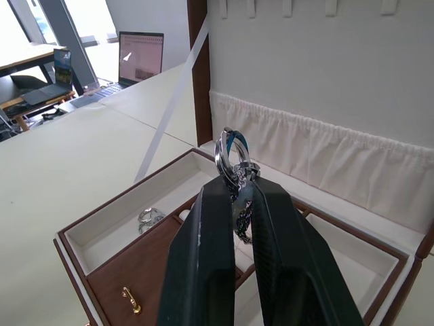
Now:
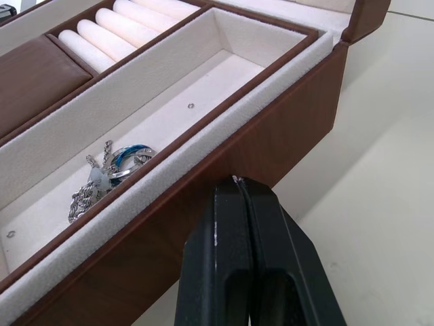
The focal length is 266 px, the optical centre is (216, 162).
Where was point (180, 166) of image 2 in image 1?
out of view
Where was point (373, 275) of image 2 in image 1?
out of view
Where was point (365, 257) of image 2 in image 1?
out of view
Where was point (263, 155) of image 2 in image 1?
out of view
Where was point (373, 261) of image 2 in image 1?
out of view
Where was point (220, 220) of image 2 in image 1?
on the gripper
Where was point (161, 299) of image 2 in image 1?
out of view
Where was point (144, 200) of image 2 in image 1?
out of view
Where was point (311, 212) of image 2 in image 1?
out of view
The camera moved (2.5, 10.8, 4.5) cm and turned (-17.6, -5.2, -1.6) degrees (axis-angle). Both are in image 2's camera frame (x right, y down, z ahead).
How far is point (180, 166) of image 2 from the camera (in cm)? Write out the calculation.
Match in image 1: out of view, so can't triangulate
Estimated depth ~ 8.4 cm
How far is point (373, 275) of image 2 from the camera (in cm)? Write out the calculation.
Match in image 1: out of view, so can't triangulate
Estimated depth ~ 10.0 cm
